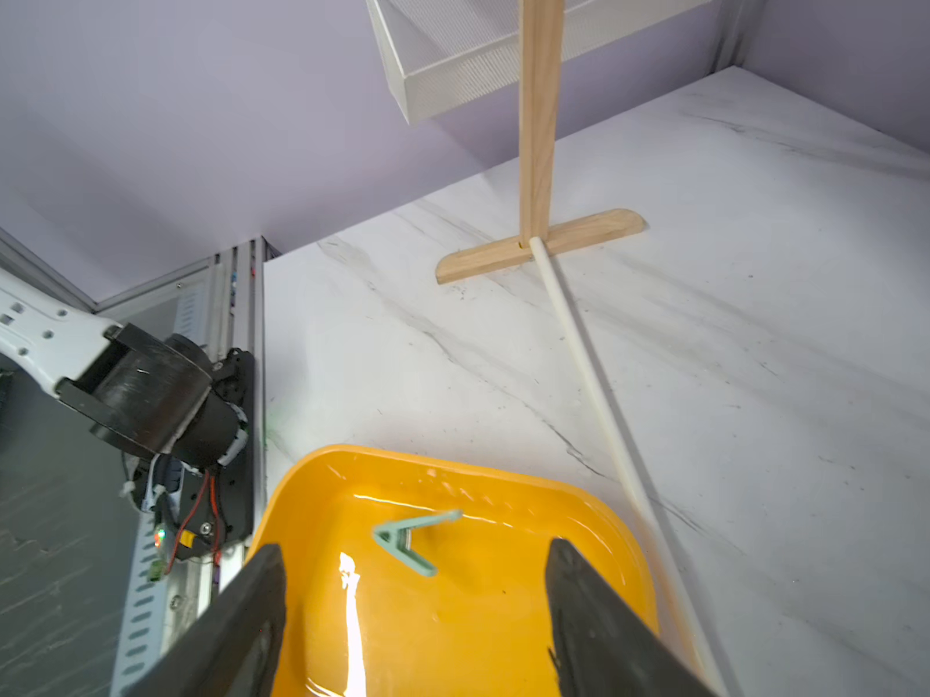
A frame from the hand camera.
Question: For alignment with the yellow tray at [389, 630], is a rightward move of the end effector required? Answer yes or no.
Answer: No.

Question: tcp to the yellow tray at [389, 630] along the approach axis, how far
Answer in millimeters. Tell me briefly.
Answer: Approx. 100 millimetres.

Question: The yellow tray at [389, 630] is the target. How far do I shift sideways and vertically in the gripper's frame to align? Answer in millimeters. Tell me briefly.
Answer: Shift 17 millimetres left and 209 millimetres down.

